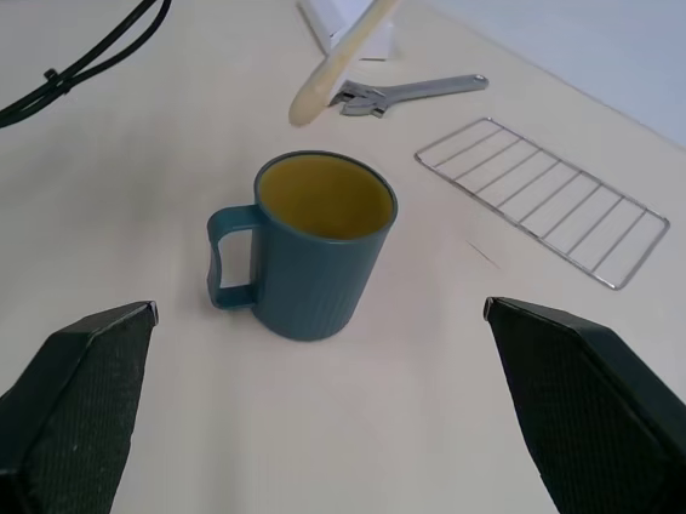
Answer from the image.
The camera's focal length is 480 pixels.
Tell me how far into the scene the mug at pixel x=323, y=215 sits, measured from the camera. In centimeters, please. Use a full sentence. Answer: From where the picture was taken, the mug at pixel x=323, y=215 is about 30.8 cm away.
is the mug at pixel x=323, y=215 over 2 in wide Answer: yes
